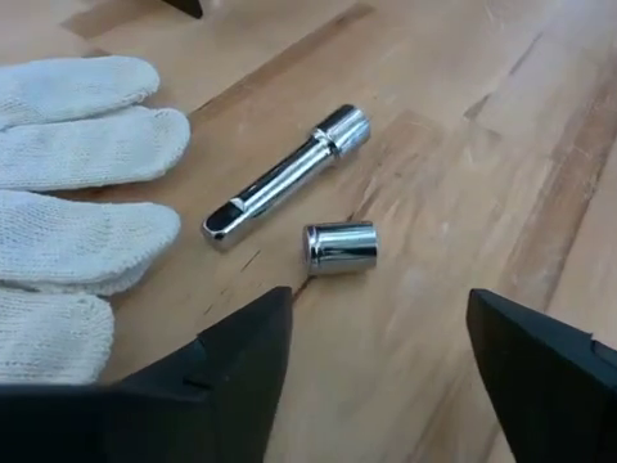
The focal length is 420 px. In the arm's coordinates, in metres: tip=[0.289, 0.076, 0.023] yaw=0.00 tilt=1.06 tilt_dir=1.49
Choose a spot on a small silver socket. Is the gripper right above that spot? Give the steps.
Small silver socket: pixel (341, 248)
Going straight down, the gripper lands at: (369, 336)
Offset right in the image ≈ -0.010 m
Offset up in the image ≈ 0.022 m
Image right, in the arm's axes = (cos(yaw), sin(yaw)) = (cos(0.00), sin(0.00)) = (1.000, 0.000)
Image up, in the arm's axes = (-sin(yaw), cos(yaw)) = (0.000, 1.000)
Move = offset right · image right + offset up · image up = -0.010 · (1.000, 0.000) + 0.022 · (0.000, 1.000) = (-0.010, 0.022) m
Target = tip + move = (0.289, 0.076) + (-0.010, 0.022) = (0.279, 0.098) m
Distance to move = √((-0.010)² + 0.022²) = 0.024 m
Lined up (within 0.02 m)? 0.024 ≥ 0.02, so no
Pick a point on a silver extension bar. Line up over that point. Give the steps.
Silver extension bar: pixel (282, 181)
Going straight down, the gripper lands at: (369, 336)
Offset right in the image ≈ -0.030 m
Offset up in the image ≈ 0.047 m
Image right, in the arm's axes = (cos(yaw), sin(yaw)) = (cos(0.00), sin(0.00)) = (1.000, 0.000)
Image up, in the arm's axes = (-sin(yaw), cos(yaw)) = (0.000, 1.000)
Move = offset right · image right + offset up · image up = -0.030 · (1.000, 0.000) + 0.047 · (0.000, 1.000) = (-0.030, 0.047) m
Target = tip + move = (0.289, 0.076) + (-0.030, 0.047) = (0.259, 0.123) m
Distance to move = √((-0.030)² + 0.047²) = 0.056 m
Lined up to begin with (within 0.02 m)? 0.056 ≥ 0.02, so no
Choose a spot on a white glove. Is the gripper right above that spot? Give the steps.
White glove: pixel (31, 219)
Going straight down, the gripper lands at: (369, 336)
Offset right in the image ≈ -0.099 m
Offset up in the image ≈ 0.023 m
Image right, in the arm's axes = (cos(yaw), sin(yaw)) = (cos(0.00), sin(0.00)) = (1.000, 0.000)
Image up, in the arm's axes = (-sin(yaw), cos(yaw)) = (0.000, 1.000)
Move = offset right · image right + offset up · image up = -0.099 · (1.000, 0.000) + 0.023 · (0.000, 1.000) = (-0.099, 0.023) m
Target = tip + move = (0.289, 0.076) + (-0.099, 0.023) = (0.190, 0.099) m
Distance to move = √((-0.099)² + 0.023²) = 0.102 m
Lined up (within 0.02 m)? 0.102 ≥ 0.02, so no
